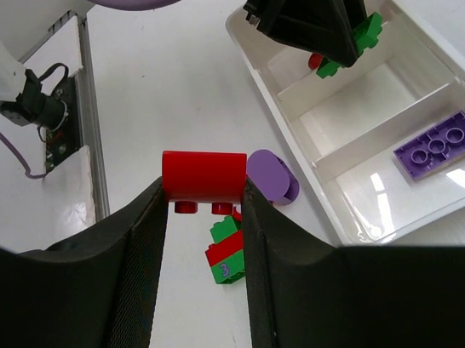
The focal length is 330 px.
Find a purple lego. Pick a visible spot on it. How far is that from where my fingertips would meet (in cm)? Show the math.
Where the fingertips would meet: pixel (204, 186), depth: about 14.9 cm
Purple lego: pixel (433, 150), depth: about 29.3 cm
Forward = object depth - fingertip depth = 29.3 - 14.9 = 14.4 cm
Right of the fingertips: about 19.7 cm
Down from the fingertips: about -1.5 cm
Total distance = sqrt(forward^2 + right^2 + down^2) = sqrt(14.4^2 + 19.7^2 + (-1.5)^2) = 24.4 cm
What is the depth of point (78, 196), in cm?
57.5
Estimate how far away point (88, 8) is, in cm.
84.7
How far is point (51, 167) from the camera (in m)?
0.65
